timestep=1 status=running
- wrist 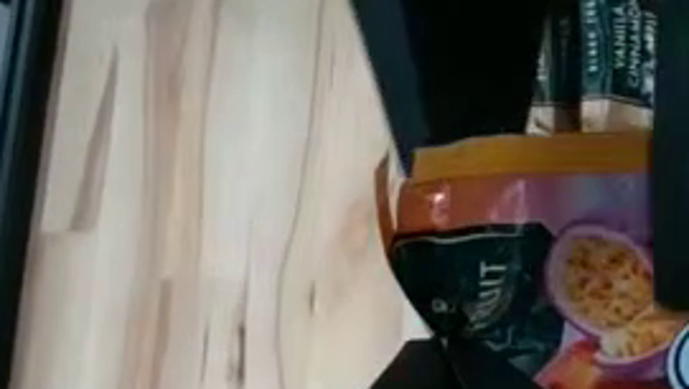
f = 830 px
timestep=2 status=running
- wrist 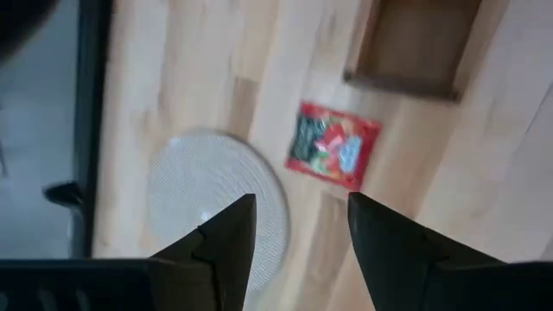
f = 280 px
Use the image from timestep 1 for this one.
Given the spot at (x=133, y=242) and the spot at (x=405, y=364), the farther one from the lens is the spot at (x=133, y=242).
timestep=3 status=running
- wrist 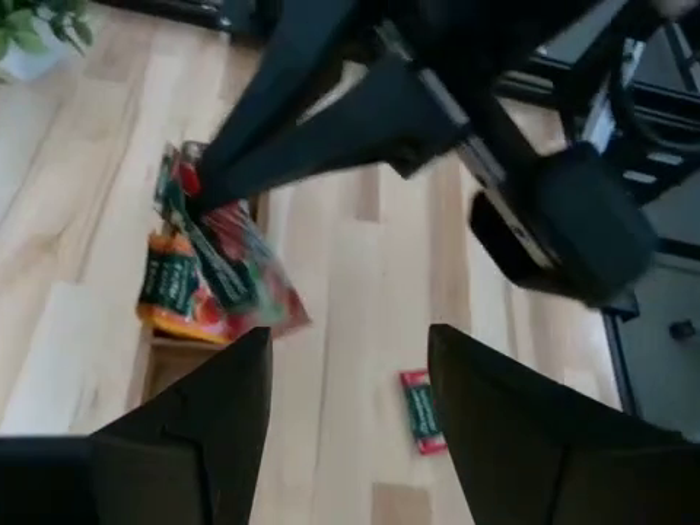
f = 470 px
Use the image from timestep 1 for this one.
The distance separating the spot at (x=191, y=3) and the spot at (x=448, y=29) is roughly 36.6 centimeters.
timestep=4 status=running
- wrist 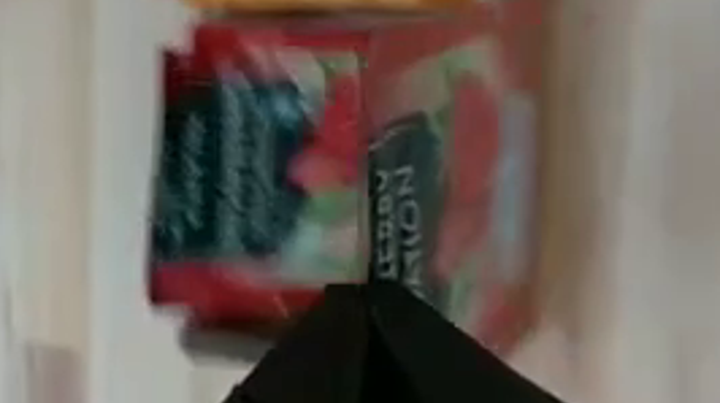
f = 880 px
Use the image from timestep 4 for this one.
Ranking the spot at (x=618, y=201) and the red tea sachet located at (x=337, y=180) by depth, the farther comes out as the spot at (x=618, y=201).
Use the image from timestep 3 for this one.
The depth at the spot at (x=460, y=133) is 13.8 centimeters.
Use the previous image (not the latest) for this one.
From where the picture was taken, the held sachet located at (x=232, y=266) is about 13.8 centimeters away.
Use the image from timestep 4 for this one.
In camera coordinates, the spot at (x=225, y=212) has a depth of 19.8 centimeters.
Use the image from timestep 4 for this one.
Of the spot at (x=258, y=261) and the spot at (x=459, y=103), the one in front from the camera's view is the spot at (x=459, y=103).
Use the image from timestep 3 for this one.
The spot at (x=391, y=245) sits 45.1 centimeters from the camera.
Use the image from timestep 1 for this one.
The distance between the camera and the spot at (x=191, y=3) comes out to 44.6 centimeters.
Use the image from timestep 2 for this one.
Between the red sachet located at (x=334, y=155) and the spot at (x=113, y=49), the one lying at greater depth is the spot at (x=113, y=49).
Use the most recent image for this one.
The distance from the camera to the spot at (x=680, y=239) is 22.6 centimeters.
